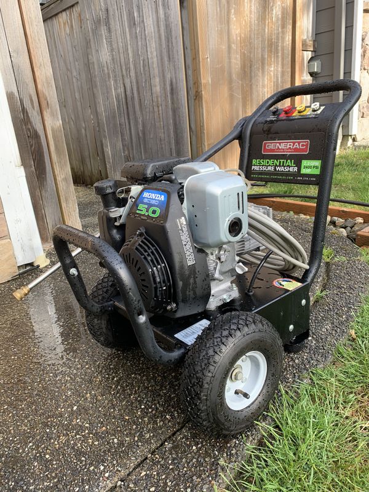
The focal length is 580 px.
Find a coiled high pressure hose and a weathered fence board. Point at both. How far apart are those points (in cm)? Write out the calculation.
Coiled high pressure hose: at (273, 242), depth ≈ 157.2 cm
Weathered fence board: at (75, 94), depth ≈ 365.4 cm
Gap in the image plane ≈ 131.4 cm
Depth gap = 365.4 - 157.2 = 208.2 cm
Straight-line distance = sqrt(gap in the image plane^2 + depth gap^2) = sqrt(131.4^2 + 208.2^2) = 246.2 cm
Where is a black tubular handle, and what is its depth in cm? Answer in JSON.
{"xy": [277, 99], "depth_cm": 177.1}
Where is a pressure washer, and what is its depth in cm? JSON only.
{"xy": [213, 259], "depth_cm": 141.4}
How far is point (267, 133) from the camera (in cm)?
166.6
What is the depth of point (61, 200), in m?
2.451
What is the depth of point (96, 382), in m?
1.530
